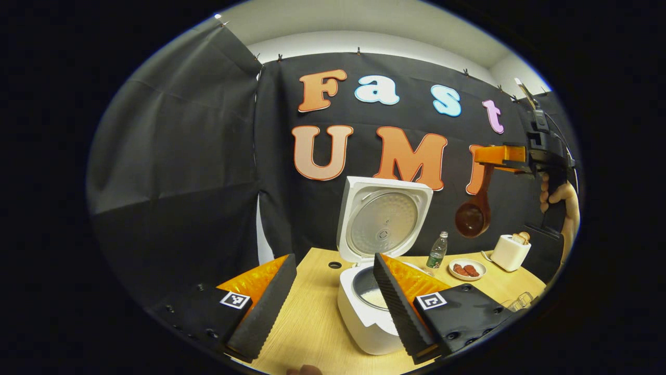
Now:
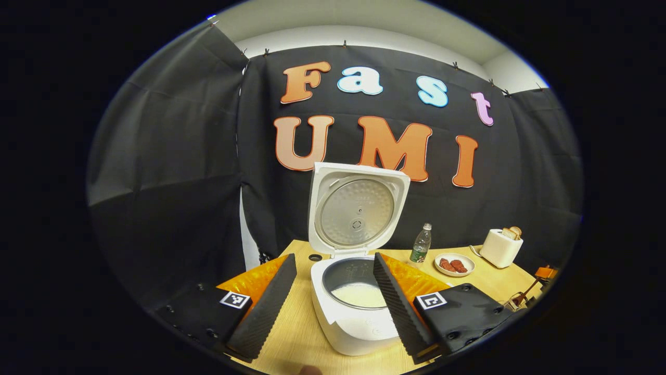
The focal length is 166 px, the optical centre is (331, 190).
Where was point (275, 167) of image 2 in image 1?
[293, 176]
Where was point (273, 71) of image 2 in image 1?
[289, 78]
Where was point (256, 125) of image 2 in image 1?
[273, 133]
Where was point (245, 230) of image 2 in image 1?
[262, 238]
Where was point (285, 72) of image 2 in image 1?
[301, 79]
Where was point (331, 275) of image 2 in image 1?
[360, 281]
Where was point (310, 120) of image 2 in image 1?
[329, 129]
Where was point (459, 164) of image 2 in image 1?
[472, 173]
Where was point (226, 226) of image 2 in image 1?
[243, 234]
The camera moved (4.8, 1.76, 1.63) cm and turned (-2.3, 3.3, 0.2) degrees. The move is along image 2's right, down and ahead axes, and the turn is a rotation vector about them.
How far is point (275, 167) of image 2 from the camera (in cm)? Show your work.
In image 1: (293, 176)
Lens distortion: small
With the camera's turn undone = (293, 176) rotated by (2.3, -3.3, -0.2) degrees = (283, 169)
Disparity in x = 283 - 275 = 8 px, too small to triangulate
Depth by eye ~ 87.3 cm
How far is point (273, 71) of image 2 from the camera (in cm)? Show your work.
In image 1: (289, 78)
Lens distortion: too large to triangulate
Depth by eye ~ 74.5 cm
